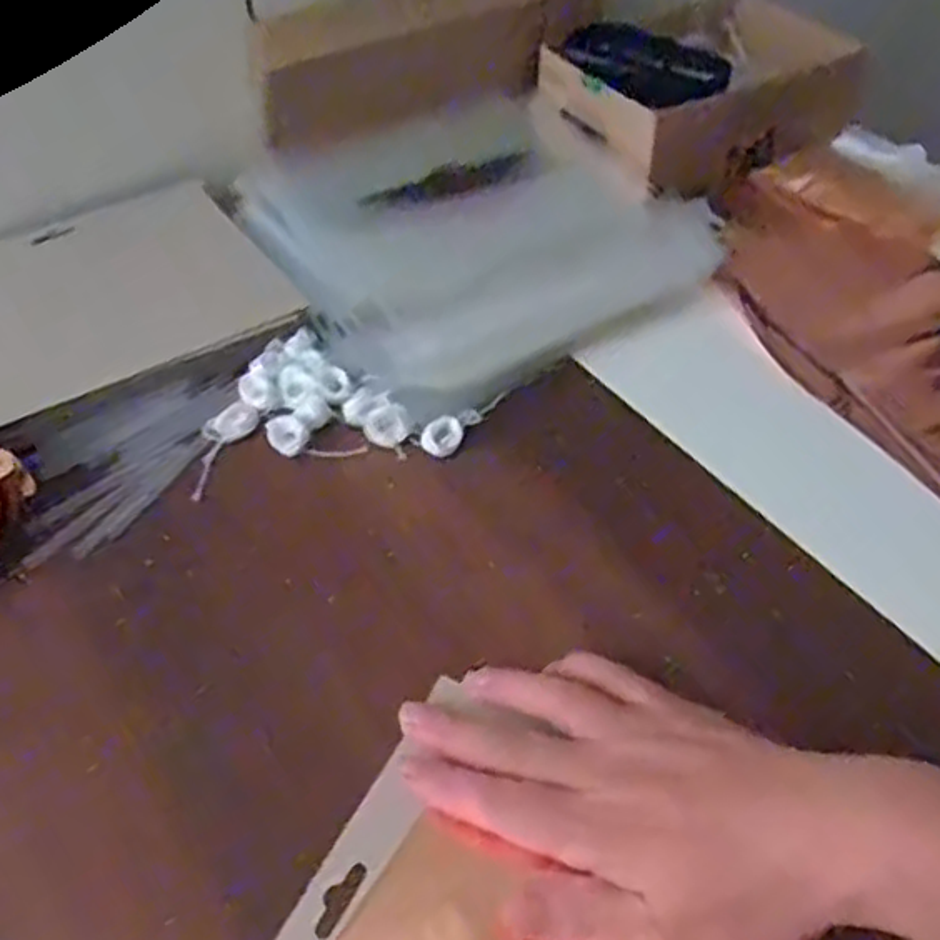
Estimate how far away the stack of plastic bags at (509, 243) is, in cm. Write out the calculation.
Edge pixels: (363, 378), (704, 199)
Actual size ≈ 23.2 cm
Size in the image = √((704 - 363)² + (378 - 199)²) = 385 px
Focal length ≈ 990 px
Depth = focal length · actual size / size in the image = 990 · 23.2 / 385 = 59.7 cm
